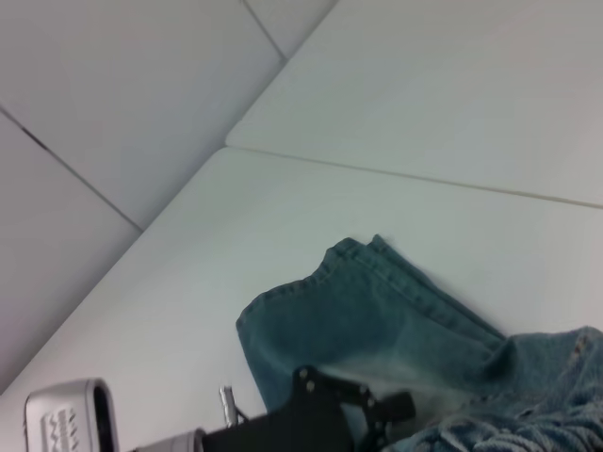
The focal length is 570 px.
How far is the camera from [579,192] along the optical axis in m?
0.493

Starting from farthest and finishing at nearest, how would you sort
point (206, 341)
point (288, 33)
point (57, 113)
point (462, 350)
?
point (288, 33) → point (57, 113) → point (206, 341) → point (462, 350)

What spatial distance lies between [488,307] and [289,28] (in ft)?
2.341

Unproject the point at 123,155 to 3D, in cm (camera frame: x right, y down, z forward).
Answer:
(-28.3, -11.1, 88.4)

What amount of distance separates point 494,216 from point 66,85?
609 mm

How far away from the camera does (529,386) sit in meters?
0.402

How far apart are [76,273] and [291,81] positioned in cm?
46.5

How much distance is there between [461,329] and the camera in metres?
0.468

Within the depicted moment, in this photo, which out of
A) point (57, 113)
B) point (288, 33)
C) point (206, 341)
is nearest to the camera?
point (206, 341)

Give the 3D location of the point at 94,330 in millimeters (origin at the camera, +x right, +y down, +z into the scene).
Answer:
(-297, 145, 804)

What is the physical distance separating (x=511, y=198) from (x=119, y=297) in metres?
0.561

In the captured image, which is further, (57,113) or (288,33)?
(288,33)

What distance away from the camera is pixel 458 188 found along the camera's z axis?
0.580 metres

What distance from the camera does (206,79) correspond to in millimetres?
941

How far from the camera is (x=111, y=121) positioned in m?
0.858

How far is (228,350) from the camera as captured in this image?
0.620 metres

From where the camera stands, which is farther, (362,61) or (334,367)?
(362,61)

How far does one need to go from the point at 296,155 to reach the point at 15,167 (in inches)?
15.14

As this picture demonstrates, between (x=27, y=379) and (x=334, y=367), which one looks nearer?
(x=334, y=367)

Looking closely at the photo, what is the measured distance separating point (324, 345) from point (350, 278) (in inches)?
2.96

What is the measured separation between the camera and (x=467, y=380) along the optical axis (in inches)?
17.14

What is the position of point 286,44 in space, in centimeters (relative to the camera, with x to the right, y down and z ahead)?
(-3.7, -32.8, 102.7)

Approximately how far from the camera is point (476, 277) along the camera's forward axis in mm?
499
